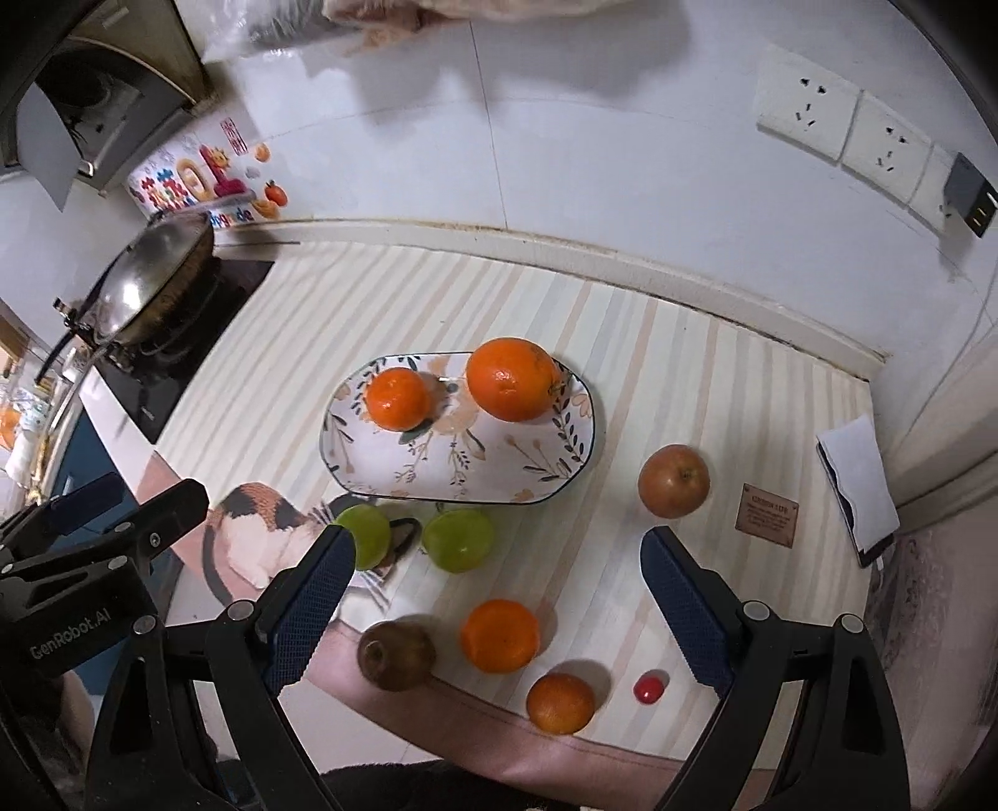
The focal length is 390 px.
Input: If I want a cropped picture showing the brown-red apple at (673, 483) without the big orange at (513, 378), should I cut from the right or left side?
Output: Left
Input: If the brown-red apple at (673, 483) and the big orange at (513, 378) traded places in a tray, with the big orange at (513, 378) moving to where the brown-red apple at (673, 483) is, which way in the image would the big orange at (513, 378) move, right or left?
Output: Right
